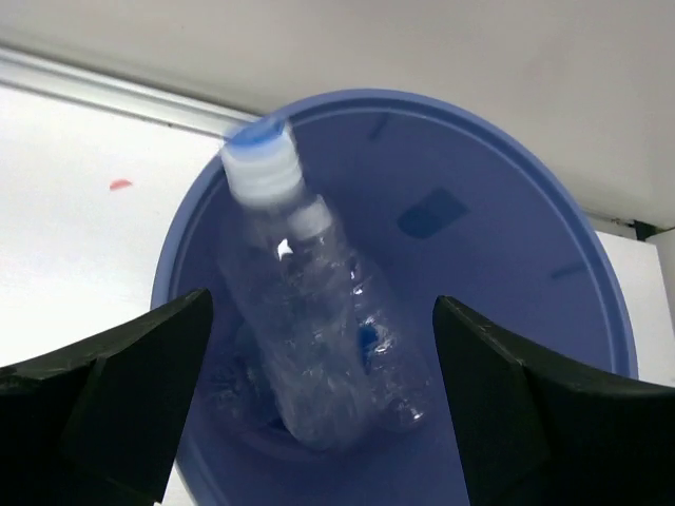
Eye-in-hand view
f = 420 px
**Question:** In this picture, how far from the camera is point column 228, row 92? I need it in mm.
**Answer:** Maybe 484 mm.

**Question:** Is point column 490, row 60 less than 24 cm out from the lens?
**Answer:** No

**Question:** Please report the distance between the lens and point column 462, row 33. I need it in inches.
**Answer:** Point column 462, row 33 sits about 15.1 in away.

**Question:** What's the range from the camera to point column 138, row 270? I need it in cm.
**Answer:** Its depth is about 41.4 cm.

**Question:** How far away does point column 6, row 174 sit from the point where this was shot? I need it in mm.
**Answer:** I'd estimate 403 mm.

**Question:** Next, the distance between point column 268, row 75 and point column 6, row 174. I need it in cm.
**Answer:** roughly 28.1 cm

